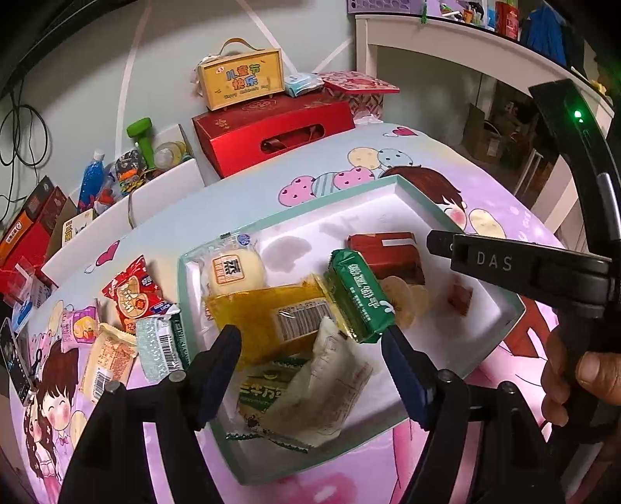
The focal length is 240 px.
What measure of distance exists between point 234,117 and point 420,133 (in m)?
0.405

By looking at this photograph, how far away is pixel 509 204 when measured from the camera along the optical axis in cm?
28.8

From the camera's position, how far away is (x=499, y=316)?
187 mm

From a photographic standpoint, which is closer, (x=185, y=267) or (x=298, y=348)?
(x=298, y=348)

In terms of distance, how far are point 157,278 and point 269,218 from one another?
0.524 feet

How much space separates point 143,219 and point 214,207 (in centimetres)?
16.2

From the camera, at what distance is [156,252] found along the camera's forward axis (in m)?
0.281

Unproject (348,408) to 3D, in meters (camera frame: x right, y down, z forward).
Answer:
(0.028, 0.111, 0.142)

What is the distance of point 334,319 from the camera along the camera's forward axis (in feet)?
0.568

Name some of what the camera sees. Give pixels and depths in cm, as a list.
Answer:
- red gift box (271, 131): 43.8 cm
- red-brown packet (384, 252): 21.8 cm
- yellow packet (271, 314): 15.7 cm
- bun packet (232, 267): 20.2 cm
- yellow box (241, 79): 46.0 cm
- green bar (359, 294): 17.5 cm

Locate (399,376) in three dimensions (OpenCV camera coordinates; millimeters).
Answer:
(35, 49, 81)

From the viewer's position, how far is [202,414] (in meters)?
0.059

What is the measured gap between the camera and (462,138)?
1.320m

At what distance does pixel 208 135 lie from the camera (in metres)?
0.404

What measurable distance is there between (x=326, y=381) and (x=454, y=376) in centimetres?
9.9

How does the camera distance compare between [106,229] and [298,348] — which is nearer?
[298,348]

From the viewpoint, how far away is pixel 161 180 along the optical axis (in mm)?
340

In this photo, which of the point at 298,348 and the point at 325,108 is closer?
the point at 298,348
